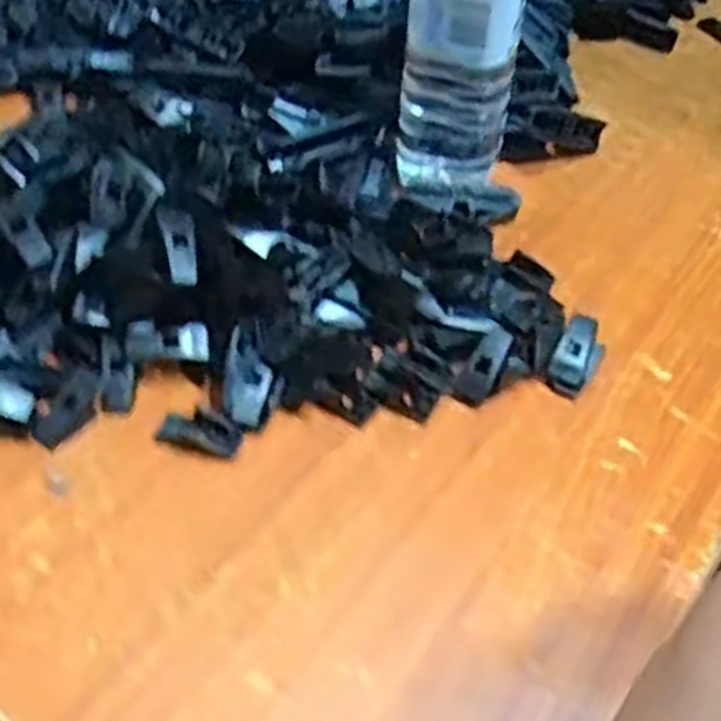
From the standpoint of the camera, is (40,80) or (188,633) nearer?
(188,633)

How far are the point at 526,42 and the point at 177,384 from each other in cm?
35.7

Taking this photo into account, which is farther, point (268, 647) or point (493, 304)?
point (493, 304)

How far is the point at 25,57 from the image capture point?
0.691 m

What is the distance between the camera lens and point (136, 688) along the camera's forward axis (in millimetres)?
415

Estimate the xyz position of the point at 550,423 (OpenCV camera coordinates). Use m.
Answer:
(0.099, 0.032, 0.525)

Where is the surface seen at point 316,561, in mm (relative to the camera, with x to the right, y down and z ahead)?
(-19, 90, 462)

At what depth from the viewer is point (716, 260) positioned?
2.029 feet

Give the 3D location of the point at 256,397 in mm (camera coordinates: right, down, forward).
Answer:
(-52, 18, 509)

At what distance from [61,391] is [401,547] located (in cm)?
18.3

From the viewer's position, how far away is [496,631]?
1.448ft

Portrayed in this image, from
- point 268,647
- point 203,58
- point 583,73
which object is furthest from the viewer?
point 583,73

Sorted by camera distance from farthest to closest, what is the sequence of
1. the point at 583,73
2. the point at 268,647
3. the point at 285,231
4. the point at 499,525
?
the point at 583,73
the point at 285,231
the point at 499,525
the point at 268,647

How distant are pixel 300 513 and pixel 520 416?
0.128 meters

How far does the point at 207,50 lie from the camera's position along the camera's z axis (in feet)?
2.185

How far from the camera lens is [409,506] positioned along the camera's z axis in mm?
485

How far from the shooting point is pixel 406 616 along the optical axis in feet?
1.460

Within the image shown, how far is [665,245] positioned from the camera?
628 mm

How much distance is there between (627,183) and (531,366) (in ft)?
0.657

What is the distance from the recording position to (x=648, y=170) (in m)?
0.677

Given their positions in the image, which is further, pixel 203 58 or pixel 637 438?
pixel 203 58

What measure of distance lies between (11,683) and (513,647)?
204 mm

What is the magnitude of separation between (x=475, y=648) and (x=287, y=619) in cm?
8.1
